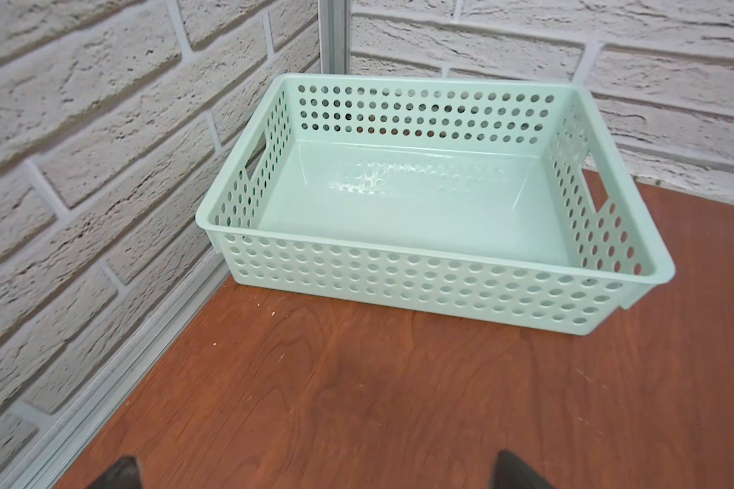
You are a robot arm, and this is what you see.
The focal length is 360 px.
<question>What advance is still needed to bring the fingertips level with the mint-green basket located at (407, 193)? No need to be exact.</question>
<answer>Around 13 in forward.</answer>
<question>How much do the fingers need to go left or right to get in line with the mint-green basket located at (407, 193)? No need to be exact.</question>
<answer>From here, 4 in right.</answer>
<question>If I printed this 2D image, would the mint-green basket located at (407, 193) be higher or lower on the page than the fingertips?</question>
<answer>The mint-green basket located at (407, 193) is higher in the 2D image.</answer>
